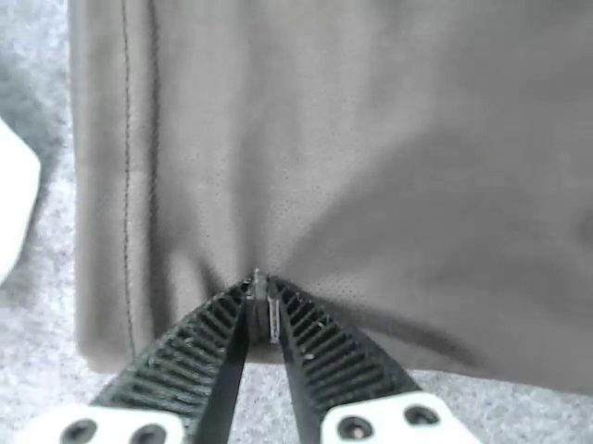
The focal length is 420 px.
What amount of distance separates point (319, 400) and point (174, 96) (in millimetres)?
96

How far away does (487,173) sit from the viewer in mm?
132

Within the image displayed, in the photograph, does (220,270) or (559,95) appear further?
(220,270)

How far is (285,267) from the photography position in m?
0.14

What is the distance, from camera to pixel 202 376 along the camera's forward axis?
102 millimetres

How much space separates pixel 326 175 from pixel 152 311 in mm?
74

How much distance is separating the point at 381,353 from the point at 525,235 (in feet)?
0.22

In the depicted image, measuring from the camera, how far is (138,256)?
0.455 ft

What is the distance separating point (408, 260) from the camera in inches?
5.44

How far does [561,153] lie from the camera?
12.0 cm

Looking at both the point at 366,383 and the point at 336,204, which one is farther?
the point at 336,204

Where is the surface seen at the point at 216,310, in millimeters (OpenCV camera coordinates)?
(-21, 28, 128)

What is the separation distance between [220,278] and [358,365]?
58 mm

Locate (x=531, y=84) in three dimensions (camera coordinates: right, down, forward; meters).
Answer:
(0.064, -0.035, 0.110)

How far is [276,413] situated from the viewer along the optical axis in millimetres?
136

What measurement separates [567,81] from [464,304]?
0.07 meters

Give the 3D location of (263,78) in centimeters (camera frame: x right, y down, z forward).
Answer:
(-0.7, -4.0, 12.0)

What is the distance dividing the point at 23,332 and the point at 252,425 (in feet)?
0.26

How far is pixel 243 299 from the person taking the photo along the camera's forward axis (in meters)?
0.13

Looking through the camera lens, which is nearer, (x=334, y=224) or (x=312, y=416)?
(x=312, y=416)

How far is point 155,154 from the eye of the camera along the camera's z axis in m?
0.13
